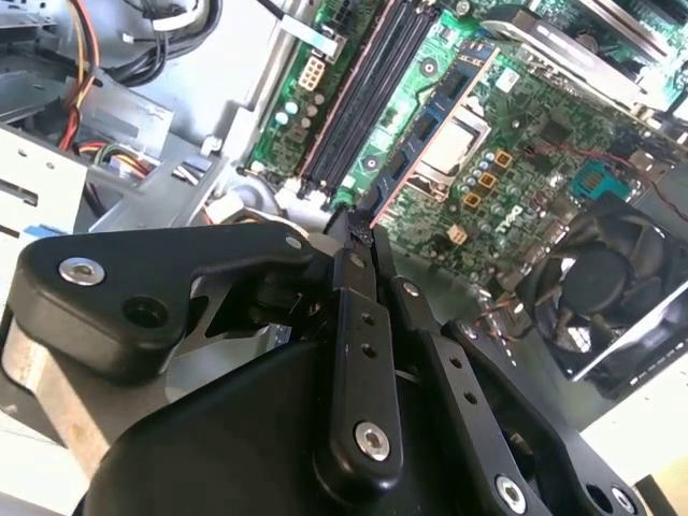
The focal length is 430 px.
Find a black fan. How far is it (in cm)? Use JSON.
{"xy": [602, 285], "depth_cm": 24.9}
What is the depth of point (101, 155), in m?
0.28
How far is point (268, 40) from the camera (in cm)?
28.8
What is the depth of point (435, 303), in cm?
35.8
